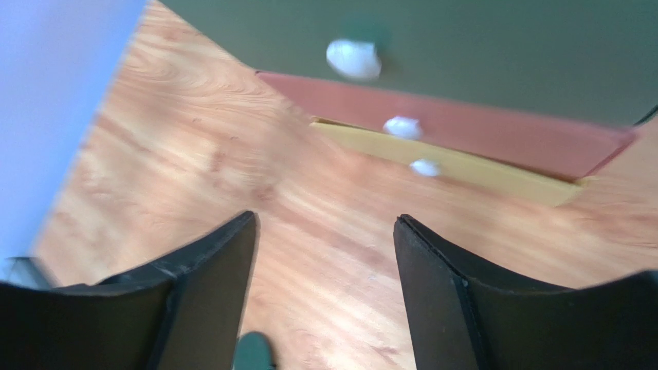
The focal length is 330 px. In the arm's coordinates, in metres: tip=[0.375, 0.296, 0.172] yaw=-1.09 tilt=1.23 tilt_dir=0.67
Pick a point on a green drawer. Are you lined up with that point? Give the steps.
Green drawer: at (556, 58)
Going straight down, the gripper lands at: (410, 252)
Gap right in the image ≈ 0.091 m
Gap up in the image ≈ 0.032 m
Image right, in the arm's axes = (cos(yaw), sin(yaw)) = (cos(-1.09), sin(-1.09)) = (0.462, -0.887)
Image up, in the arm's axes = (-sin(yaw), cos(yaw)) = (0.887, 0.462)
Move = gap right × image right + gap up × image up = 0.091 × (0.462, -0.887) + 0.032 × (0.887, 0.462) = (0.070, -0.066) m
Goal = tip + move = (0.375, 0.296) + (0.070, -0.066) = (0.445, 0.230) m
Distance to move = √(0.070² + (-0.066)²) = 0.096 m
Lined up (within 0.02 m)? 0.096 ≥ 0.02, so no
